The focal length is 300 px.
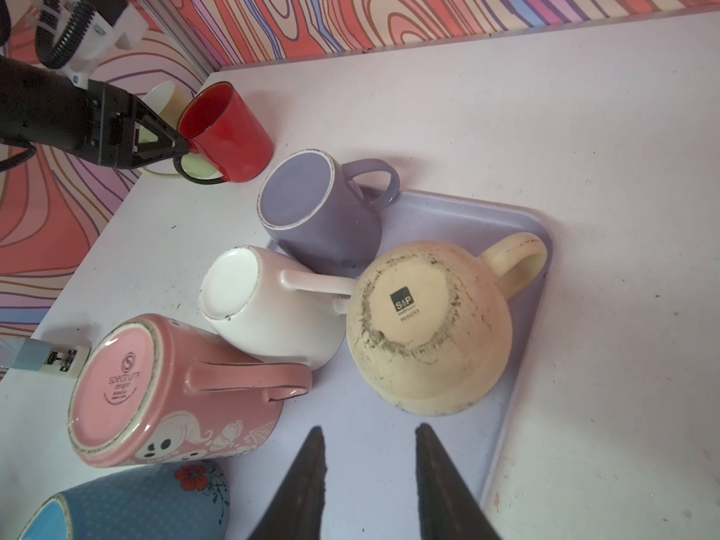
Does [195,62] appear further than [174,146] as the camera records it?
Yes

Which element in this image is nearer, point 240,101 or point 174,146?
point 174,146

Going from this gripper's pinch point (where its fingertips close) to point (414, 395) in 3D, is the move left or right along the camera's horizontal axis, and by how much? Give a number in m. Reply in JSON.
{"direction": "right", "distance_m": 0.028}

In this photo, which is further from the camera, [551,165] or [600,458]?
[551,165]

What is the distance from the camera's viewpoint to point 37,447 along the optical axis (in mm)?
383

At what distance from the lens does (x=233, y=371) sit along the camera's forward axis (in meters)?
0.203

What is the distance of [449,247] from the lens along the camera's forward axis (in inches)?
6.89

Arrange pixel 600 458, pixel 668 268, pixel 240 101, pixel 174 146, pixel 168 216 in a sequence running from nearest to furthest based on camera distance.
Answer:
pixel 600 458
pixel 668 268
pixel 174 146
pixel 240 101
pixel 168 216

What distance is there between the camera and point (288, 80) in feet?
1.634

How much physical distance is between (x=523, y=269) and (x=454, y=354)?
0.092m

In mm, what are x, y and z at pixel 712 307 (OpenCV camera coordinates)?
(214, 21, 181)

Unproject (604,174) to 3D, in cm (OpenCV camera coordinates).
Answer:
(19.4, -7.1, 23.7)

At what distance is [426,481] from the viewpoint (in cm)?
7.5

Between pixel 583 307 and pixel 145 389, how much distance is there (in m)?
0.286

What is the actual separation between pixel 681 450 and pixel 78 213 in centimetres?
82.3

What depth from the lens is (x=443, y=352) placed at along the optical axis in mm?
147

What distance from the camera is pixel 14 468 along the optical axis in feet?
1.261

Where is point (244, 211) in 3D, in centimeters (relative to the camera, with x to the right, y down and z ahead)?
(-15.3, -7.3, 40.5)

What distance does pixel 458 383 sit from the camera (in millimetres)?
151

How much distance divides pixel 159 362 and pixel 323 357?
0.117 metres

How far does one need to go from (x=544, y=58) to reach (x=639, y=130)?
0.125 m

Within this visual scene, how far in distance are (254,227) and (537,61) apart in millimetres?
359

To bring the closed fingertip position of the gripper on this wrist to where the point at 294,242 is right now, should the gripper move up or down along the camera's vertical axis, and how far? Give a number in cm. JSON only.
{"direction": "up", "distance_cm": 7.0}

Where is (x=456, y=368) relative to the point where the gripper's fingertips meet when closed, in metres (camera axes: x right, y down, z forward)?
(0.047, -0.005, 0.054)

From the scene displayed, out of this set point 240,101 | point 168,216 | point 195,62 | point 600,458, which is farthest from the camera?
point 195,62

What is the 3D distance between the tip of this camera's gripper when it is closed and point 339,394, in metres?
0.164

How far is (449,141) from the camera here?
0.313 m
